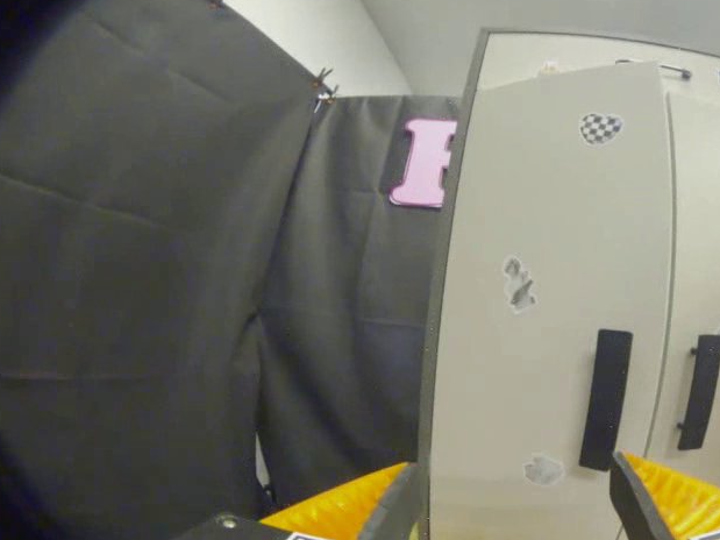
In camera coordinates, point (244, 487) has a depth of 82 centimeters.
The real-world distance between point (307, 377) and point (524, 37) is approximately 94 centimeters.
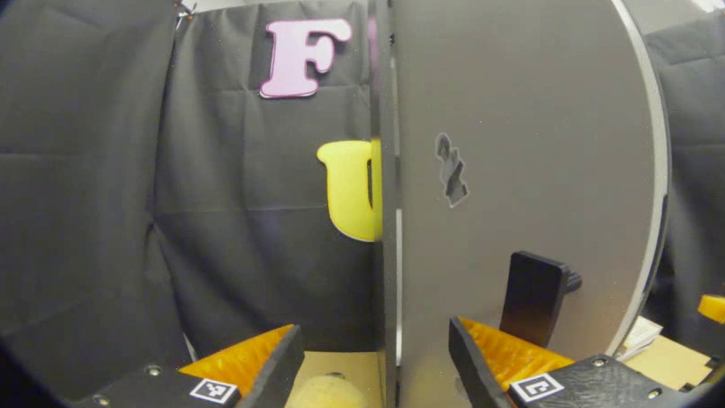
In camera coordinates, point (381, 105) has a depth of 30 centimeters.
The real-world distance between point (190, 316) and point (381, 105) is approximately 86 centimeters.
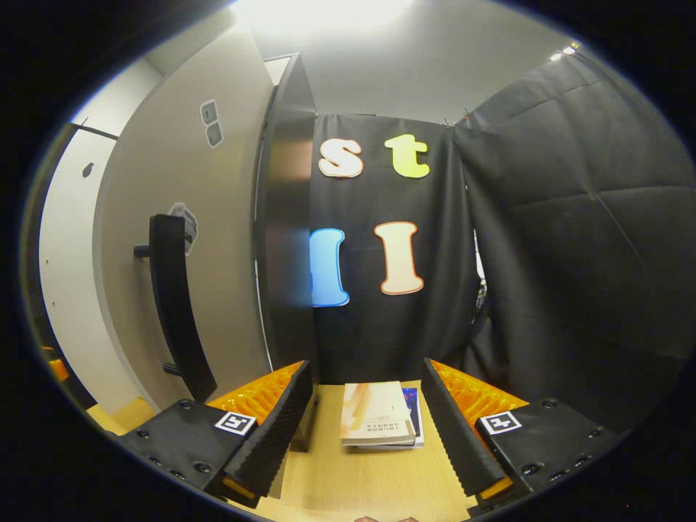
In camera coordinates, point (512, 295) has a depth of 58 centimeters.
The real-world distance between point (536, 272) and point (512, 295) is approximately 13 centimeters.
